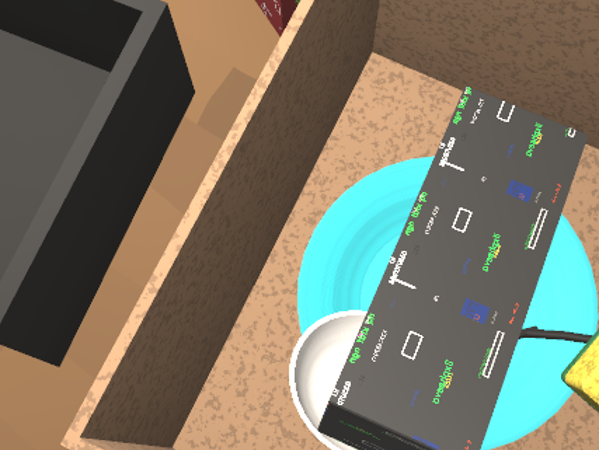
Question: What is the distance between the camera and the spot at pixel (588,198)? Answer in inches. Round it.
Answer: 22 inches

Question: Compared to the spot at pixel (449,189), how much farther from the lens is the spot at pixel (379,0)? Answer in inches. Round it.
Answer: 3 inches

Question: Does the box at (456,292) fall at a range of less than 10 inches from the camera? (yes/no)
Answer: no

Question: Quick sanity check: the spot at pixel (432,234) more than 30 inches out from the camera? (yes/no)
Answer: no

